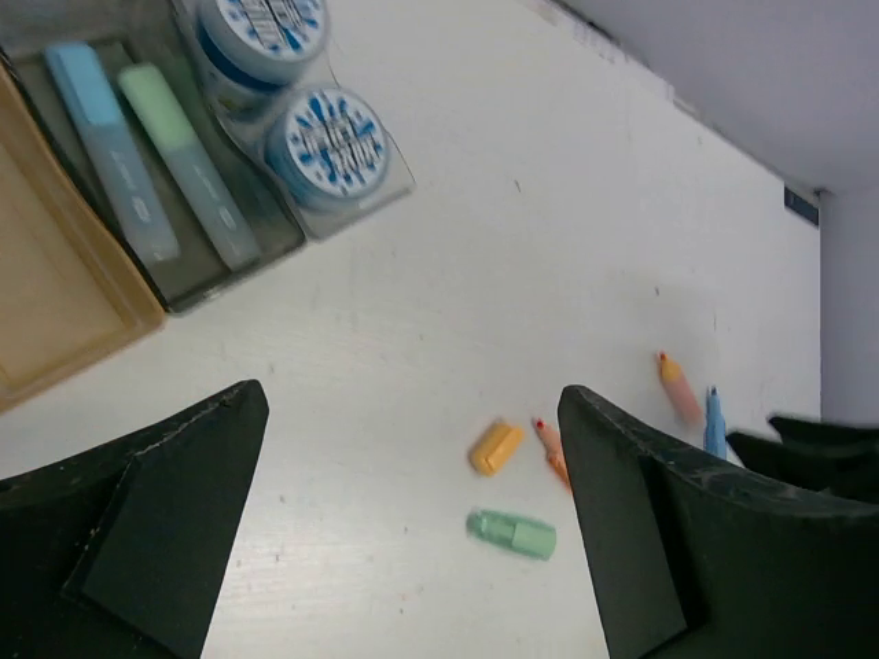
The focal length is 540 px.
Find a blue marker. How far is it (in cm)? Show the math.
Location: (114, 144)
Endpoints: (91, 161), (135, 142)
Size in pixels = √((135 − 91)² + (161 − 142)²) = 48 px
Real size ≈ 2.4 cm
Depth = focal length × real size ÷ size in pixels = 540 × 2.4 ÷ 48 = 27.0 cm
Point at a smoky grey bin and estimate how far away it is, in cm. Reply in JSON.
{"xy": [221, 282], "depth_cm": 27.0}
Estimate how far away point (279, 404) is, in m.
0.338
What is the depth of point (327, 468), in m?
0.352
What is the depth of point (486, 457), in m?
0.406
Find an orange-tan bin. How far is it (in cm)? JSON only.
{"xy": [55, 294], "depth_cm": 27.6}
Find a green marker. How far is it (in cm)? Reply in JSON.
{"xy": [186, 164], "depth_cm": 29.8}
